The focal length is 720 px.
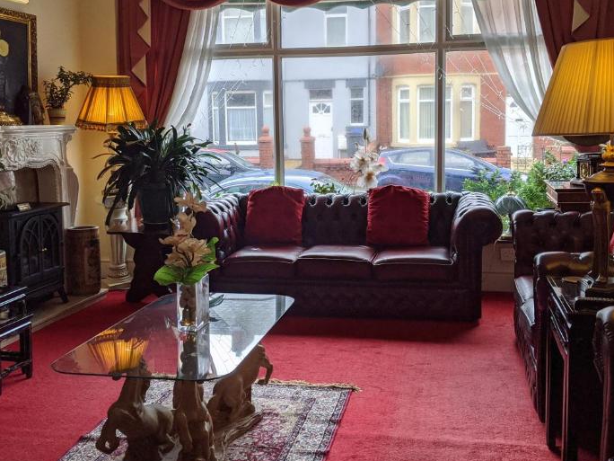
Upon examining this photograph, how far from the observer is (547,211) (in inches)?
166

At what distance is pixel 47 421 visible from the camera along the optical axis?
11.2 ft

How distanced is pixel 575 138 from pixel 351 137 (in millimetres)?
3236

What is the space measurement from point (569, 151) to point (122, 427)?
159 inches

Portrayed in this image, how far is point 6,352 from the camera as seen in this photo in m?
4.05

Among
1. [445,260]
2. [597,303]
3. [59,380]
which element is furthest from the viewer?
[445,260]

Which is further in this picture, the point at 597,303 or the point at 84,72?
the point at 84,72

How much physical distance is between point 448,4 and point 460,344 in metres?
2.72

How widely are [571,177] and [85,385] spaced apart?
3716mm

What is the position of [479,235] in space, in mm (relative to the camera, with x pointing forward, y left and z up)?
(4657, -1116, -33)

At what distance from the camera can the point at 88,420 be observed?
3427 millimetres

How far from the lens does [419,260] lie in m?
4.79

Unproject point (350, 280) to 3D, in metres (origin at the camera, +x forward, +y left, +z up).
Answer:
(4.91, -0.30, -0.34)

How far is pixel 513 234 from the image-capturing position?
4.27 meters

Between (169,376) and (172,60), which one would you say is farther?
(172,60)

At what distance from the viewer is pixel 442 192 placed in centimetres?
569

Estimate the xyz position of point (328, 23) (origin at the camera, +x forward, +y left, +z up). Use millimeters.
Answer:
(5811, -173, 1688)

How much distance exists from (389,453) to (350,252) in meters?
2.12

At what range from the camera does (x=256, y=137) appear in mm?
6097

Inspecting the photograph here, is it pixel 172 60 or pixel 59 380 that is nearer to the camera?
pixel 59 380

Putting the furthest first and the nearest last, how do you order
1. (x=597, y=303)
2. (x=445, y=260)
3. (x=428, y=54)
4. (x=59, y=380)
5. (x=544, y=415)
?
(x=428, y=54) → (x=445, y=260) → (x=59, y=380) → (x=544, y=415) → (x=597, y=303)

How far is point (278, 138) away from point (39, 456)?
11.5 feet

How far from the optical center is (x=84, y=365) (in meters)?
2.79
